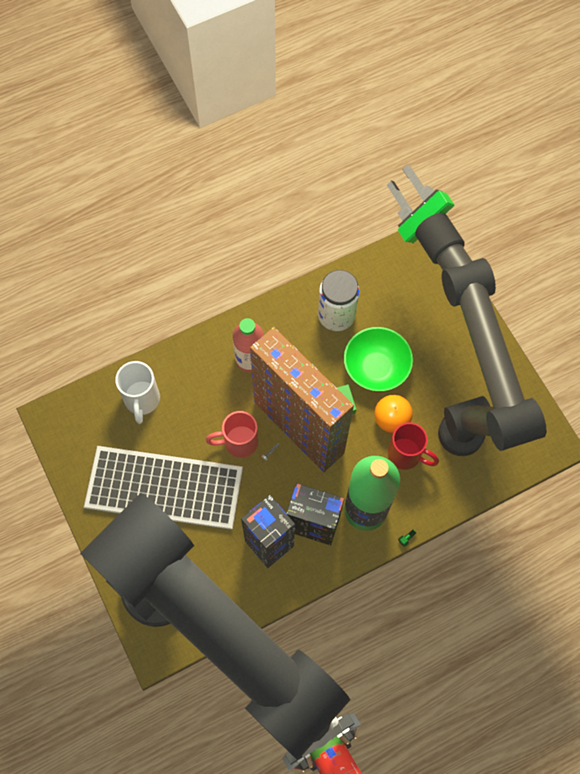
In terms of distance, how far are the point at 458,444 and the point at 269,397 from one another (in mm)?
400

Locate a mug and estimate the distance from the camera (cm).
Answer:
(136, 384), 216.0 cm

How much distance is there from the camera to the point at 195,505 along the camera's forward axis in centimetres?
205.9

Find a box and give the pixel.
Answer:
[315, 513]

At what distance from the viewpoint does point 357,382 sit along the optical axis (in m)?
2.122

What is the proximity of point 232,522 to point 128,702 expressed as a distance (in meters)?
0.857

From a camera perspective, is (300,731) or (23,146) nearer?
(300,731)

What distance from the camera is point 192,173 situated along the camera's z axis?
3182mm

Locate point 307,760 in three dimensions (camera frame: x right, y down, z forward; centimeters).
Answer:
(2.8, 59.7, 164.7)

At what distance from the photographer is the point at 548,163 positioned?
3.201 metres

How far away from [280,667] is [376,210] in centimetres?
196.6

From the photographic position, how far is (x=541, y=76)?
3.312m

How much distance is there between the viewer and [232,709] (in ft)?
8.665

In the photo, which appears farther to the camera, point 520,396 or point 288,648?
point 288,648

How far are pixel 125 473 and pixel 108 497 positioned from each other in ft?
0.194

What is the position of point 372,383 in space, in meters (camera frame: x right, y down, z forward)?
(0.173, -0.007, 2.159)

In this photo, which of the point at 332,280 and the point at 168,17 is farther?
the point at 168,17

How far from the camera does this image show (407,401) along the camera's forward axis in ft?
6.884

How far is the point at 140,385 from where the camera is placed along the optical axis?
2160 mm
